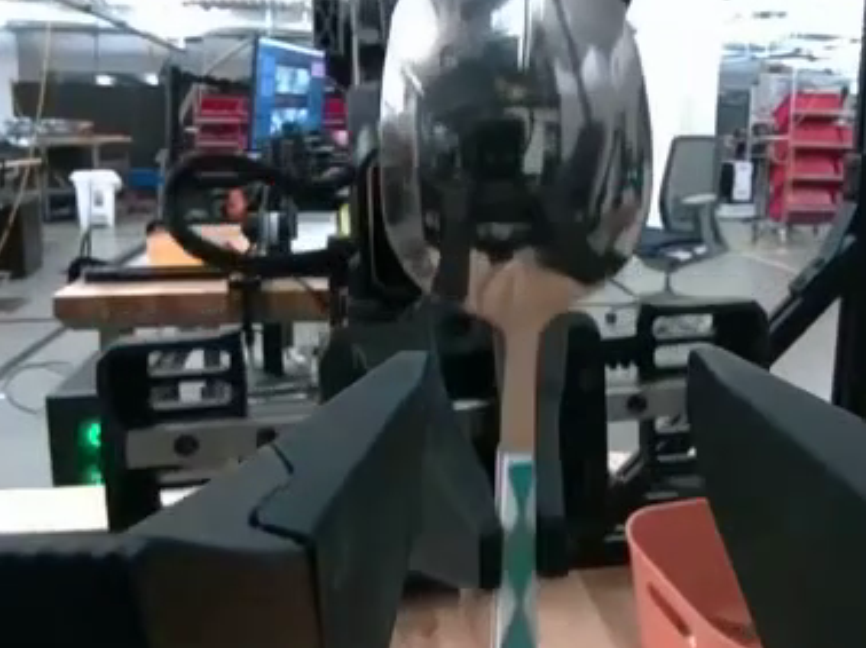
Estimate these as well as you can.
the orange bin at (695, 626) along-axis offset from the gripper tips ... 18 cm.
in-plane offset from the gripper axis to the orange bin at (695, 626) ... 8 cm right, 24 cm down.
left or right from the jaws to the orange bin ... Right.
